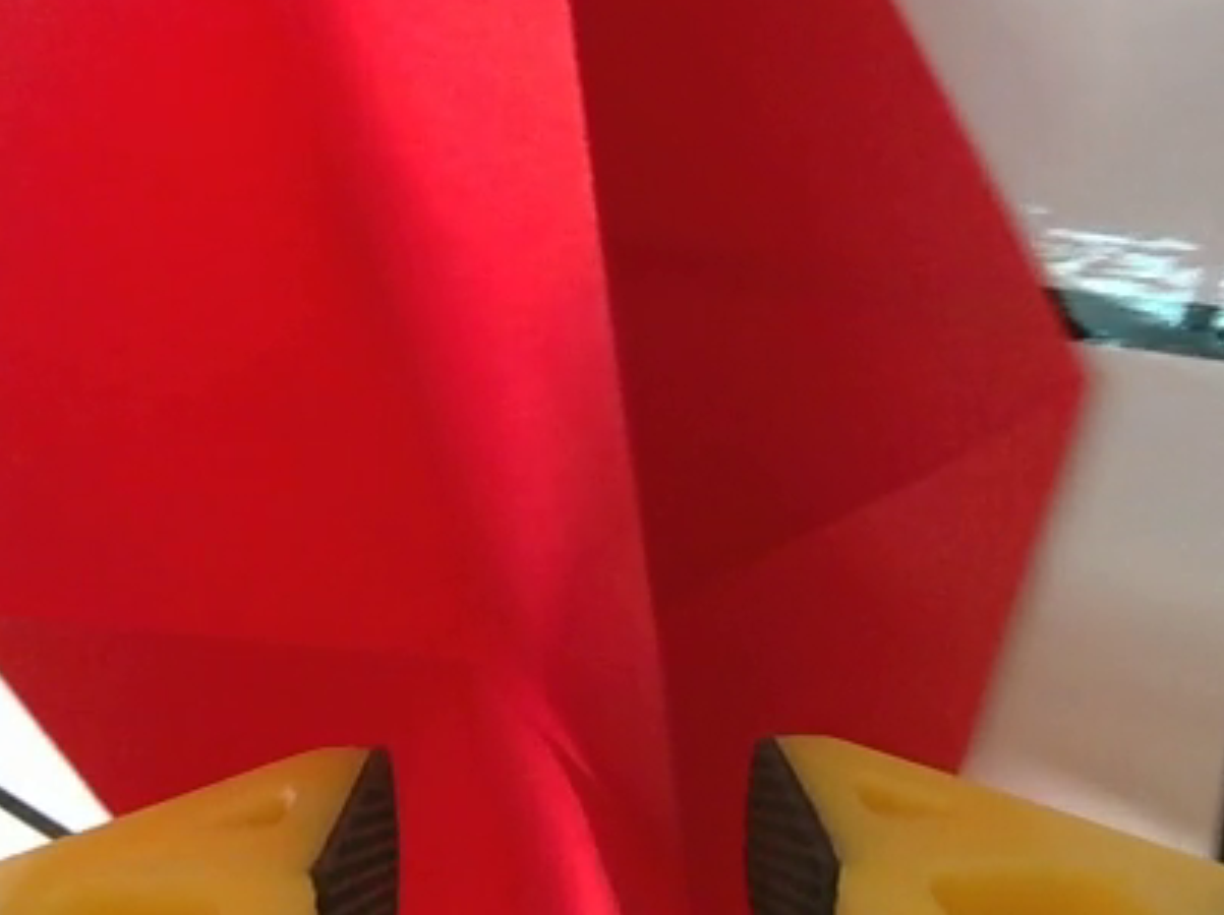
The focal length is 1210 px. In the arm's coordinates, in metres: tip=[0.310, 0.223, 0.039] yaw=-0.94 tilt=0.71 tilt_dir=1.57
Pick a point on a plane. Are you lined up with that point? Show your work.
Plane: at (337, 227)
Going straight down, the gripper lands at: (728, 705)
Error right in the picture ≈ -0.046 m
Error up in the picture ≈ 0.047 m
Picture right, in the arm's axes = (cos(yaw), sin(yaw)) = (cos(-0.94), sin(-0.94)) = (0.590, -0.808)
Picture up, in the arm's axes = (-sin(yaw), cos(yaw)) = (0.808, 0.590)
Move = error right * picture right + error up * picture up = -0.046 * (0.590, -0.808) + 0.047 * (0.808, 0.590) = (0.011, 0.065) m
New position = tip + move = (0.310, 0.223) + (0.011, 0.065) = (0.321, 0.288) m
Length of the move = sqrt(0.011^2 + 0.065^2) = 0.066 m
Lined up (within 0.02 m)? 0.066 >= 0.02, so no
